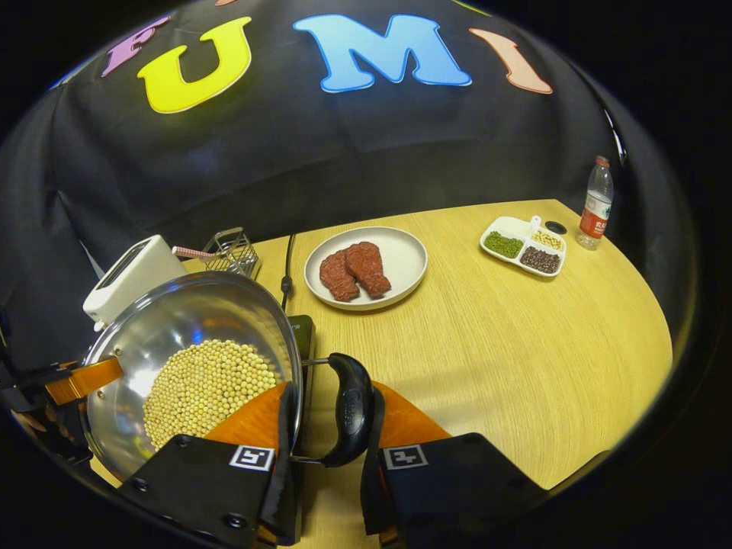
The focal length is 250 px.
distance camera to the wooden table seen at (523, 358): 9.8 in
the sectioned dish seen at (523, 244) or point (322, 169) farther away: point (322, 169)
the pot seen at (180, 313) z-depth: 8.4 in
